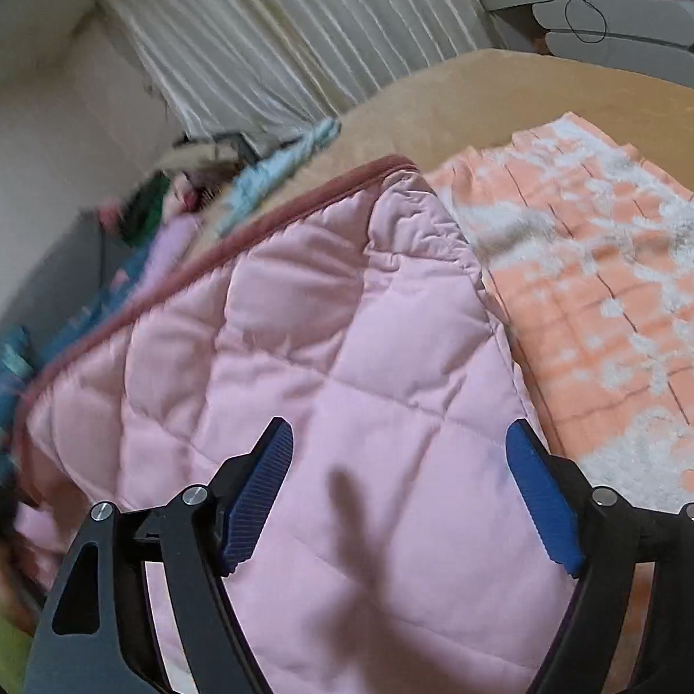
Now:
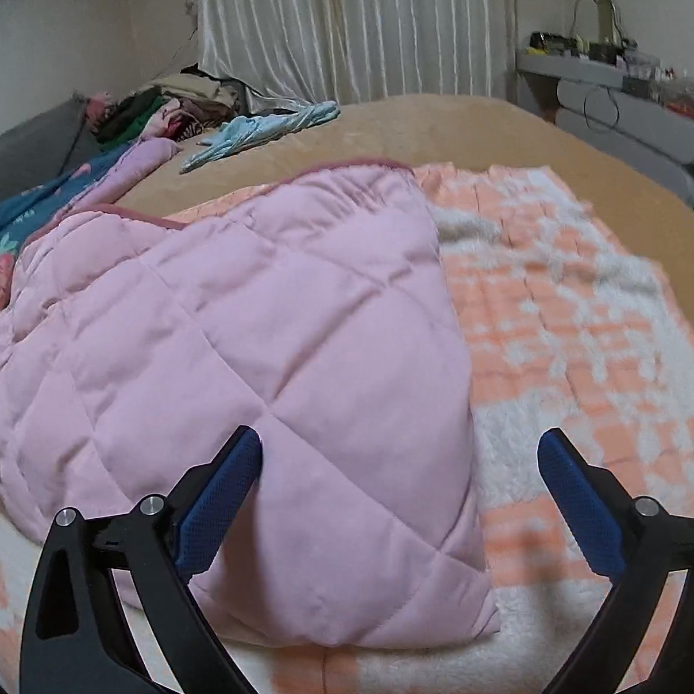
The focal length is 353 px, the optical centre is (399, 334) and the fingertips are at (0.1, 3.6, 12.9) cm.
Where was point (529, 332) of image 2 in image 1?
[620, 343]
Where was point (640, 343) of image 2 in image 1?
out of view
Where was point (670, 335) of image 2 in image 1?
out of view
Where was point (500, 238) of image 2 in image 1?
[557, 230]
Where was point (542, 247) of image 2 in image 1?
[603, 225]
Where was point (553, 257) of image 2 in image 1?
[619, 233]
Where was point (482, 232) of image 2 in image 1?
[536, 229]
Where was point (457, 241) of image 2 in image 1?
[511, 249]
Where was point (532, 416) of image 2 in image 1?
[641, 451]
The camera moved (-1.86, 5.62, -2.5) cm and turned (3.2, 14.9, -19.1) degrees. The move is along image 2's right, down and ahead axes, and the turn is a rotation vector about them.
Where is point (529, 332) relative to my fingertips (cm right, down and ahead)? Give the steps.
In image 1: (620, 343)
Lens distortion: too large to triangulate
Depth by eye ≈ 24.8 cm
Right of the camera ≈ 9.6 cm
Down from the camera ≈ -0.1 cm
Offset = (right, down, depth) - fingertips = (9.6, -0.1, 24.8) - (0.1, 3.6, 12.9) = (9.5, -3.7, 11.9) cm
Between the fingers? no
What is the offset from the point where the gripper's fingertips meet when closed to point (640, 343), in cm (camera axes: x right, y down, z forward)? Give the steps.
In image 1: out of view, so can't triangulate
Depth by eye ≈ 23.0 cm
Right of the camera ≈ 18.9 cm
Down from the camera ≈ 0.7 cm
Offset = (right, down, depth) - fingertips = (18.9, 0.7, 23.0) - (0.1, 3.6, 12.9) = (18.8, -2.9, 10.1) cm
Between the fingers? no
